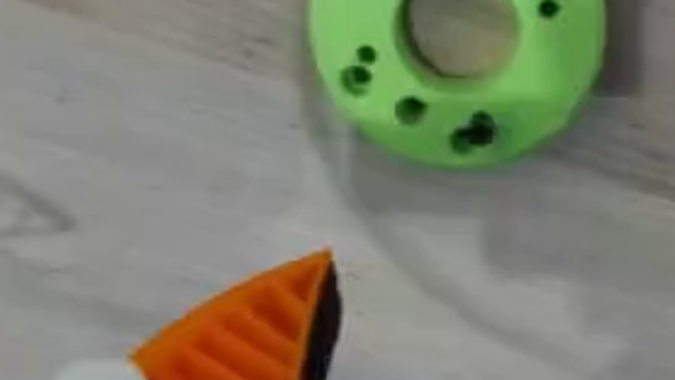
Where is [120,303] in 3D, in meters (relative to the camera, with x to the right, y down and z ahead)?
(-0.077, 0.042, 0.346)

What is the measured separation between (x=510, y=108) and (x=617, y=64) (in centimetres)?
4.1

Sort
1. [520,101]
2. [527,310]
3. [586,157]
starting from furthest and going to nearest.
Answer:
[527,310] > [586,157] > [520,101]

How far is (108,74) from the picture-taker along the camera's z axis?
1.031 ft

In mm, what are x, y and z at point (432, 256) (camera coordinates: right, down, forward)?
(33, 24, 313)

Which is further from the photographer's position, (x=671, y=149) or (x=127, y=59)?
(x=127, y=59)

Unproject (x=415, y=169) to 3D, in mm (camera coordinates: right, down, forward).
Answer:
(26, -7, 302)

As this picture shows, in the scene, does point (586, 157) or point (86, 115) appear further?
point (86, 115)

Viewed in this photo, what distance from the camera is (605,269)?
30.1cm

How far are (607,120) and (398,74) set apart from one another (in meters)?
0.071

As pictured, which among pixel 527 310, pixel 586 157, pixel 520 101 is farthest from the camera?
pixel 527 310

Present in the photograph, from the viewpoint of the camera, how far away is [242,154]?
1.031 feet

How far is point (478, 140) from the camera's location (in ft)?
0.910

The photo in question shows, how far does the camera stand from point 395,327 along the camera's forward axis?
0.327m

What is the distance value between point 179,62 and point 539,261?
137 millimetres

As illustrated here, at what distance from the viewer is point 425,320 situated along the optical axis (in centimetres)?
32.3

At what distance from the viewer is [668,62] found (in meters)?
0.271

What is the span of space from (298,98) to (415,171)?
45 millimetres

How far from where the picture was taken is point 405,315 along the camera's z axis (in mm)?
324

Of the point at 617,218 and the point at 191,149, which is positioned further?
the point at 191,149

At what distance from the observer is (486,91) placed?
0.878ft

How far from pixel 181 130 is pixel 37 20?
2.14 inches
